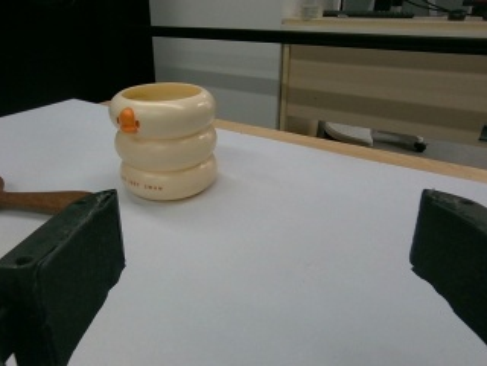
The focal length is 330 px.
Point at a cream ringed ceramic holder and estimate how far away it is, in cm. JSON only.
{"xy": [162, 112], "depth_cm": 28.6}
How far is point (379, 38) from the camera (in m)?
0.994
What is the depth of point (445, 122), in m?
1.271
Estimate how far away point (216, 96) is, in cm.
172.4
